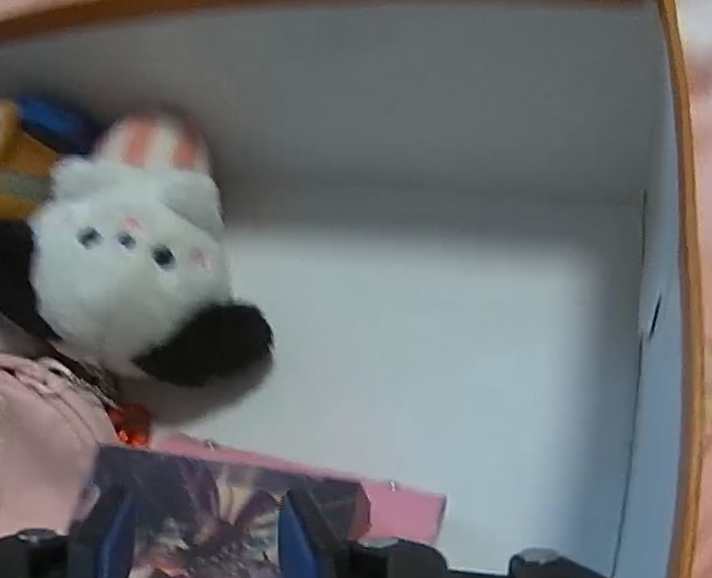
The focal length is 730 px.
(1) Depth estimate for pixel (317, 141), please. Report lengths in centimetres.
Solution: ~31.3 centimetres
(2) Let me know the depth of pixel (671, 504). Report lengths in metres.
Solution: ~0.133 metres
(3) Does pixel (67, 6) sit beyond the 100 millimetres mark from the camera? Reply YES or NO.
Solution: YES
